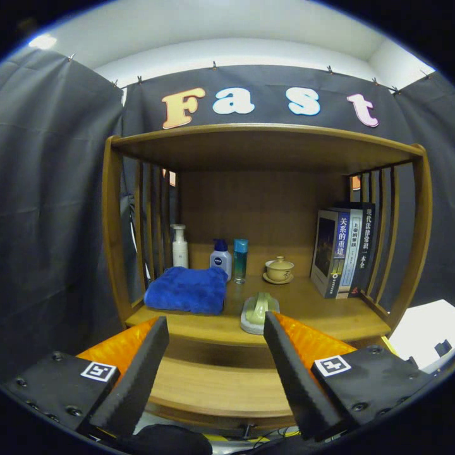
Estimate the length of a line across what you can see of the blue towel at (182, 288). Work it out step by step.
True size ≈ 15.8 cm
Edges: (149, 286), (225, 291)
Apparent size = √((225 - 149)² + (291 - 286)²) = 76 px
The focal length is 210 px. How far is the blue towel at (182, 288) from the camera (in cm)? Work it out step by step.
Distance = focal length × true size / apparent size = 210 × 15.8 / 76 = 43.7 cm
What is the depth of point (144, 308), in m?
0.41
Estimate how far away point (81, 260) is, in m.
0.83
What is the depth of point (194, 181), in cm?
63.9
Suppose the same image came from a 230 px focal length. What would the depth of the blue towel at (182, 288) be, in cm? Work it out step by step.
Distance = focal length × true size / apparent size = 230 × 15.8 / 76 = 47.8 cm
